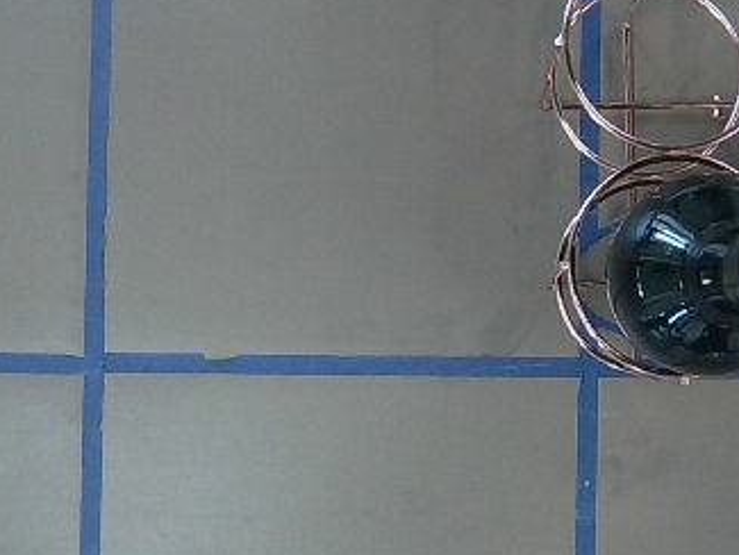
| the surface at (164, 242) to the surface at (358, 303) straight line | 10.0 cm |
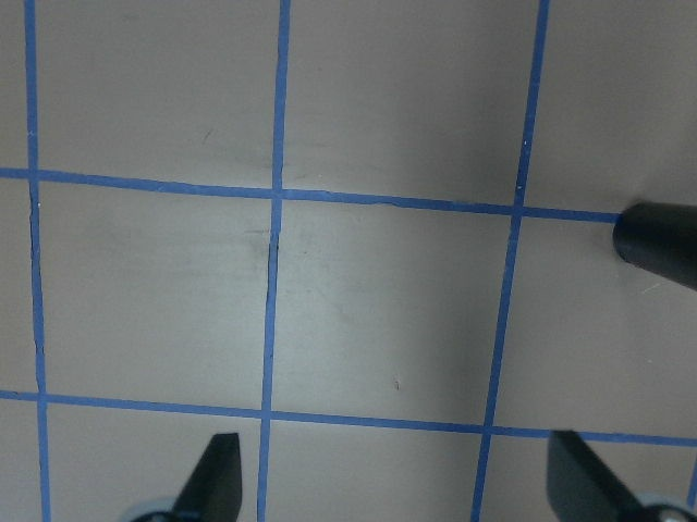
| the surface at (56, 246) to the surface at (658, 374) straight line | 64.2 cm |
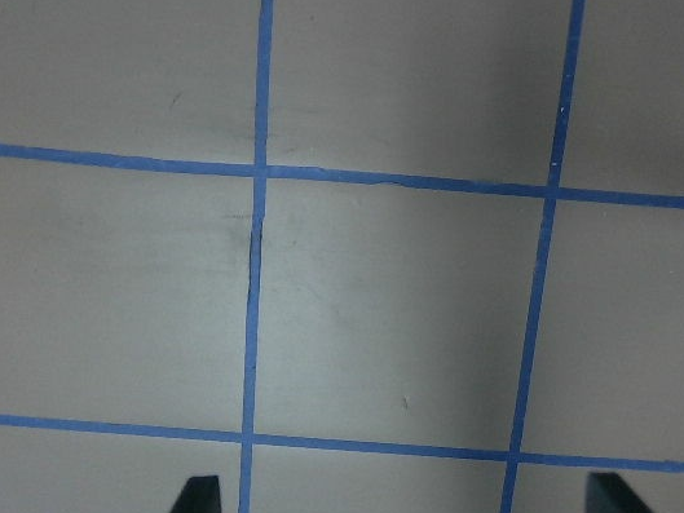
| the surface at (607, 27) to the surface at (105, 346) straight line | 49.0 cm |
